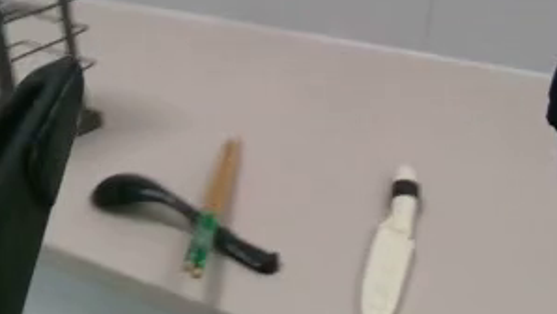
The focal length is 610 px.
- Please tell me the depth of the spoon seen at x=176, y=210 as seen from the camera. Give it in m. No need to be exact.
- Somewhere near 0.43 meters.
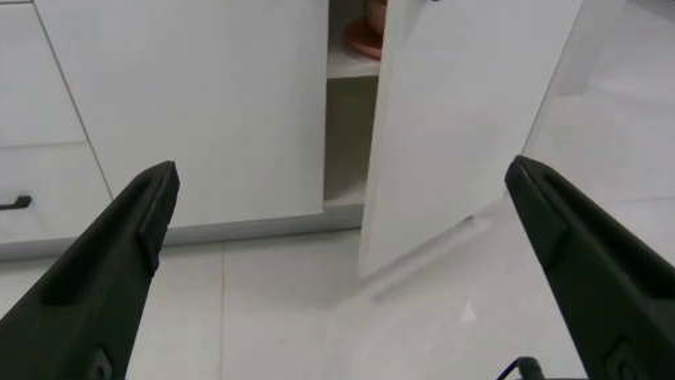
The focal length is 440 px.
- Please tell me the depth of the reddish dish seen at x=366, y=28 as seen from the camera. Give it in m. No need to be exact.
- Somewhere near 0.76 meters.
